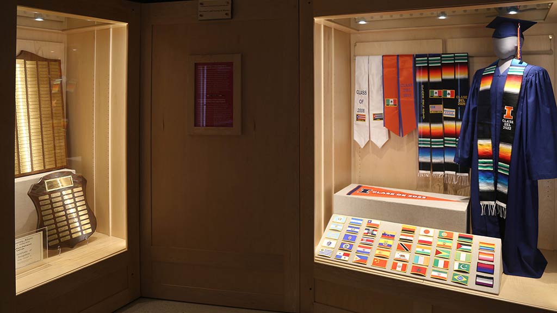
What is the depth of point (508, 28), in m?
2.771
